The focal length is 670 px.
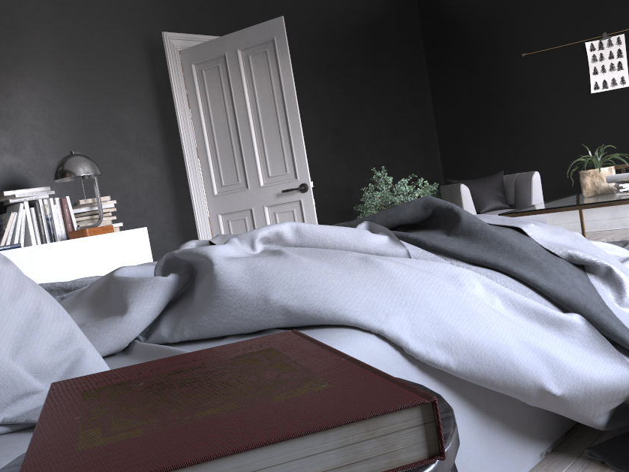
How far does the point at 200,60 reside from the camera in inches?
229

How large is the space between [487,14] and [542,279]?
23.5 ft

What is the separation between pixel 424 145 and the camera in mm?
8683

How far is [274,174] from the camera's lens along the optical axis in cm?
565

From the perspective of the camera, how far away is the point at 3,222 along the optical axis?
4358 millimetres

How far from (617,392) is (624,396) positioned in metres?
0.06

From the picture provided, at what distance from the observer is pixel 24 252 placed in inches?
161

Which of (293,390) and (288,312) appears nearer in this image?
(293,390)

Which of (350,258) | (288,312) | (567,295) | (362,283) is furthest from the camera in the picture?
(567,295)

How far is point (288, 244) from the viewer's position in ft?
5.93

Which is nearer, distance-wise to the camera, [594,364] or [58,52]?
[594,364]

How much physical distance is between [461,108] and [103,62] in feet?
16.0

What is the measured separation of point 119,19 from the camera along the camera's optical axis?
5501mm

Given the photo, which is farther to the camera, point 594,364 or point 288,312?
point 594,364

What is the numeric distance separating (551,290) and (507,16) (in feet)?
23.2

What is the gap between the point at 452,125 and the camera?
8.76m

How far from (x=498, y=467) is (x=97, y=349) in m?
1.07

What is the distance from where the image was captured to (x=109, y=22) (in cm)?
543

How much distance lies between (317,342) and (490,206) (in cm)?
621

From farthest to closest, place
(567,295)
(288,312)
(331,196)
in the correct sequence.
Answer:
1. (331,196)
2. (567,295)
3. (288,312)

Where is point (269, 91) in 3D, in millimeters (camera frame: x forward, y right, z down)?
(5578, -374, -1204)

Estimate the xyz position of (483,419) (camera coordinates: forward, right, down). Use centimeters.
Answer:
(172, 44, 47)

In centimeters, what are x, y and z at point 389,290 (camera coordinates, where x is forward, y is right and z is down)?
(155, 18, 13)
